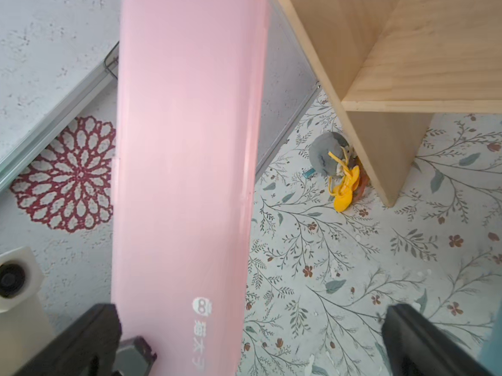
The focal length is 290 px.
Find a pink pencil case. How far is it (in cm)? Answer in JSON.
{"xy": [196, 5], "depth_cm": 13.6}
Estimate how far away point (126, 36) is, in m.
0.146
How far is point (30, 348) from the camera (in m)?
0.194
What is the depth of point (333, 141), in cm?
50.9
